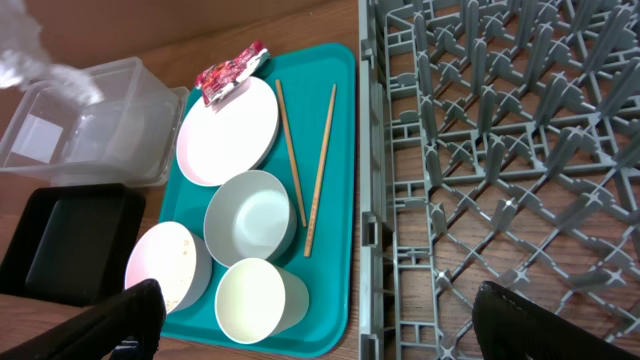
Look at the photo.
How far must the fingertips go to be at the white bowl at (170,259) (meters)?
0.421 m
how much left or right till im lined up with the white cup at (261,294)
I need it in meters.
0.054 m left
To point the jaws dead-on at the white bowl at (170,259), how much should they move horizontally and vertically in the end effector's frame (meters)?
0.208 m left and 0.220 m down
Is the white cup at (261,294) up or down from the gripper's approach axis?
down
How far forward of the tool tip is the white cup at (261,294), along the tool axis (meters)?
0.163 m
